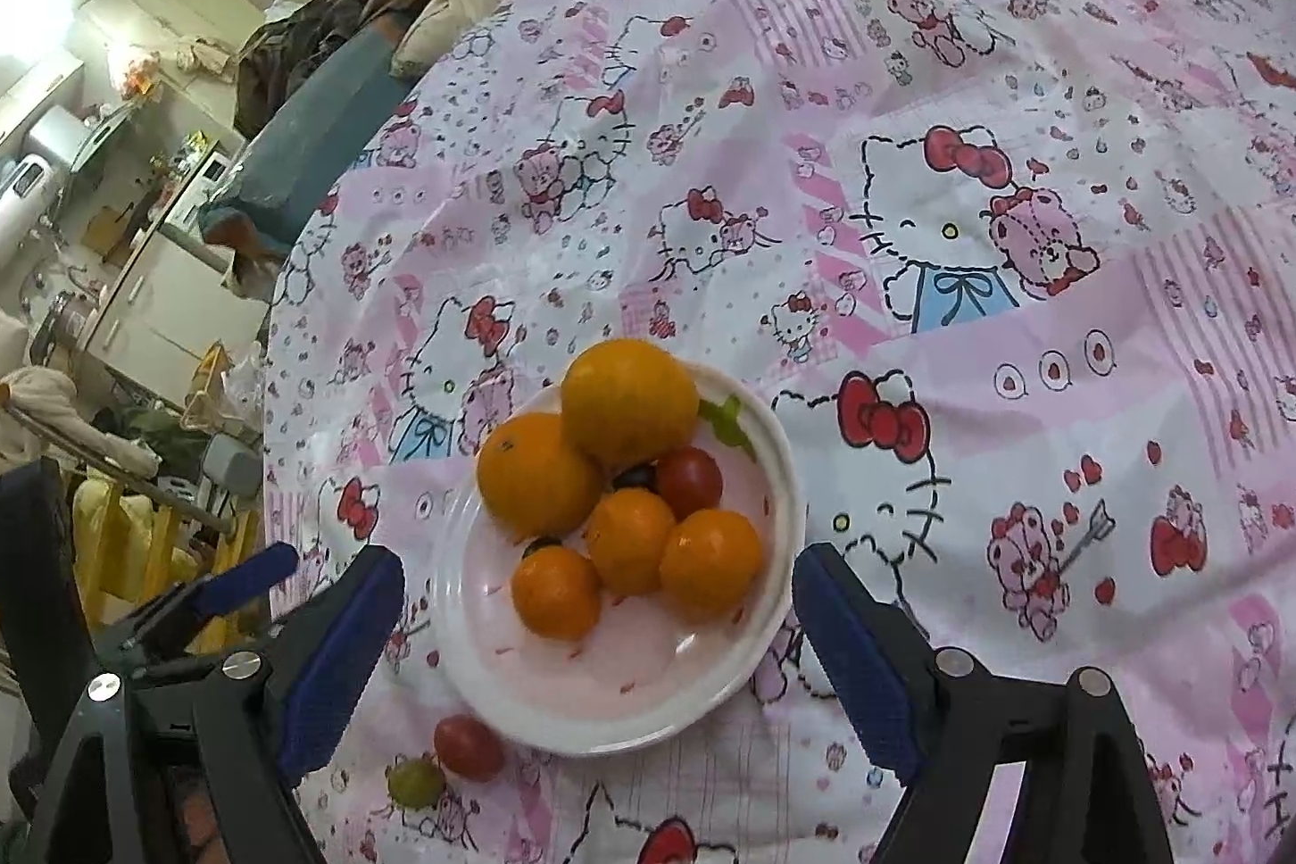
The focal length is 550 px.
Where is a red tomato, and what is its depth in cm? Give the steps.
Position in the image: (686, 477)
Edge pixels: (658, 493), (719, 469)
Size in the image = sqrt((719 - 658)**2 + (493 - 469)**2) = 66 px
Physical size ~ 2.9 cm
Distance from the camera = focal length * physical size / size in the image = 550 * 2.9 / 66 = 24.2 cm
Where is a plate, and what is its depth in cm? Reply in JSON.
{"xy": [646, 674], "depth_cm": 21.8}
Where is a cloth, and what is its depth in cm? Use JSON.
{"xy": [745, 145], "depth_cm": 30.5}
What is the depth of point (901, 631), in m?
0.076
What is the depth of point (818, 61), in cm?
29.5
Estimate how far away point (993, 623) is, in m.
0.148
